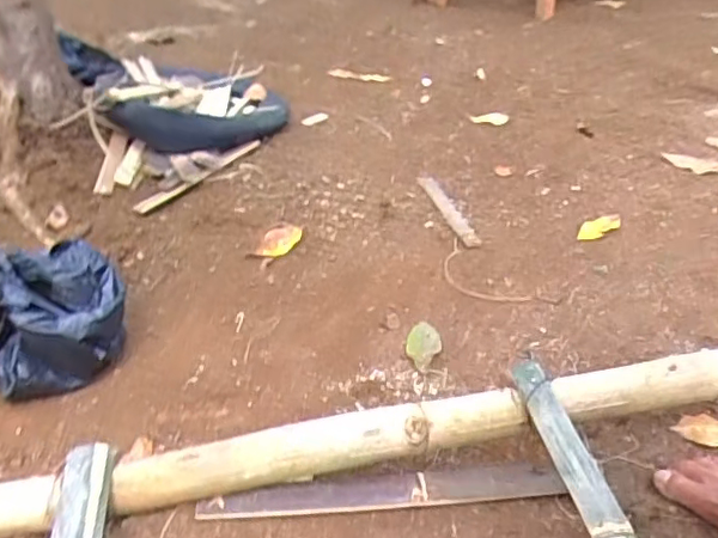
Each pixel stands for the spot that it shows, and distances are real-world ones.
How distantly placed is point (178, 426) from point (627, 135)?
1087mm

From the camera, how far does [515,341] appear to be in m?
0.88

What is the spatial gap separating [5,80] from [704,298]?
1125 mm

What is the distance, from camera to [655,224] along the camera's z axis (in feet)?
3.64

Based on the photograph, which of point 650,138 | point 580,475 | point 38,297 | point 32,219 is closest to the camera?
point 580,475

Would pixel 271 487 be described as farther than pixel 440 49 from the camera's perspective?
No

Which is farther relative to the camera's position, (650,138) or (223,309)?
(650,138)

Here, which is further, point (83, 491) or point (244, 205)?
point (244, 205)

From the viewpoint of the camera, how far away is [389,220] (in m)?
1.08

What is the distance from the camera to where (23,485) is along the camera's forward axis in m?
0.66

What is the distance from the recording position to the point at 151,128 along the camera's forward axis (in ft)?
3.73

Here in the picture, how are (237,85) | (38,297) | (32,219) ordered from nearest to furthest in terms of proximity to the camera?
(38,297)
(32,219)
(237,85)

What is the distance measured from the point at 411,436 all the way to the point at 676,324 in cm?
45.5

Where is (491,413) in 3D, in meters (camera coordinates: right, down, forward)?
(0.132, 0.143, 0.671)

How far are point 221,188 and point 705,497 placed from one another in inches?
31.78

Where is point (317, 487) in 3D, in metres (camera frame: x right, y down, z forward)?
(-0.041, 0.218, 0.684)

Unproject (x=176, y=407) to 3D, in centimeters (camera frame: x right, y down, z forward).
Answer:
(-20.8, 15.8, 78.7)

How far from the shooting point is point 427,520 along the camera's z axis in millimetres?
665

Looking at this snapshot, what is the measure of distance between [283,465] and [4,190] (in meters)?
0.71

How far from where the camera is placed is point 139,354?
85.4cm

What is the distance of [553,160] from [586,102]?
1.272 feet

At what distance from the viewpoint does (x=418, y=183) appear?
1.22 m

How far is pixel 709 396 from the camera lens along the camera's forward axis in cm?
70.4
